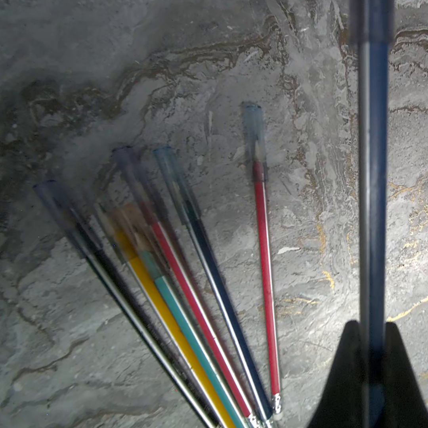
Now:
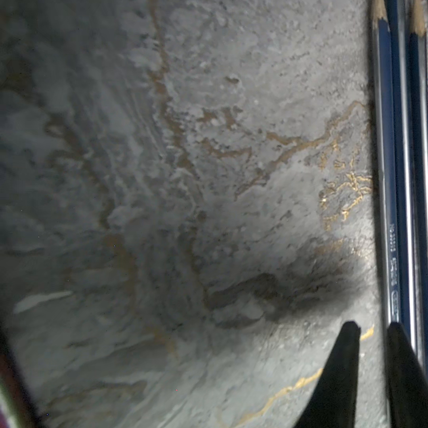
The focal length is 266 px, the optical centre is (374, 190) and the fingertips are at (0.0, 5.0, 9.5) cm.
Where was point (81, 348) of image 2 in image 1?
[297, 276]
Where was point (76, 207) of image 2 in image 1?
[308, 209]
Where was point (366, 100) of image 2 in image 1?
out of view
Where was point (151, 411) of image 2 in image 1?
[318, 317]
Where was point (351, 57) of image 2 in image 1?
out of view
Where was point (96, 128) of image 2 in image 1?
[322, 176]
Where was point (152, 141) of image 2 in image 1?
[341, 183]
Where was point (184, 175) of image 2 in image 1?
[351, 199]
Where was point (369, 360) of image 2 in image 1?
[426, 316]
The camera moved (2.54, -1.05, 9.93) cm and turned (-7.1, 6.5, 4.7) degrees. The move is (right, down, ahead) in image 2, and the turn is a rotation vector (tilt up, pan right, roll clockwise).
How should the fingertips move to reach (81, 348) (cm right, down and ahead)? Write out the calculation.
Same point in image 1: (297, 276)
Lens distortion: small
Corrected for the turn = (297, 276) rotated by (7.1, -6.5, -4.7) degrees = (272, 251)
Shift in x = 272 − 81 = 191 px
Pixels from centre = 272 − 374 = -102 px
Depth = (focal length × move right − pixels from centre × move ahead) / shift = (266 × 2.54 − (-102) × 9.93) / 191 = (675.64 − (-1012.86)) / 191 = 1688.5 / 191 = 8.8 cm
Right of the camera ≈ -9.7 cm
Down from the camera ≈ 5.0 cm
Offset = (right, down, depth) − fingertips = (-9.7, 5.0, 8.8) − (0.0, 5.0, 9.5) = (-9.7, 0.0, -0.7) cm
Between the fingers? no
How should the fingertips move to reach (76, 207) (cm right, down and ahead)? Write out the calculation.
Same point in image 1: (308, 209)
Lens distortion: small
Corrected for the turn = (308, 209) rotated by (7.1, -6.5, -4.7) degrees = (276, 183)
Shift in x = 276 − 76 = 200 px
Pixels from centre = 276 − 374 = -98 px
Depth = (focal length × move right − pixels from centre × move ahead) / shift = (266 × 2.54 − (-98) × 9.93) / 200 = (675.64 − (-973.14)) / 200 = 1648.78 / 200 = 8.2 cm
Right of the camera = (x − centre x) × depth / focal length = (76 − 374) × 8.2 / 266 = -9.2 cm
Down from the camera = (y − centre y) × depth / focal length = (207 − 190) × 8.2 / 266 = 0.5 cm
Offset = (right, down, depth) − fingertips = (-9.2, 0.5, 8.2) − (0.0, 5.0, 9.5) = (-9.2, -4.5, -1.3) cm
Between the fingers? no
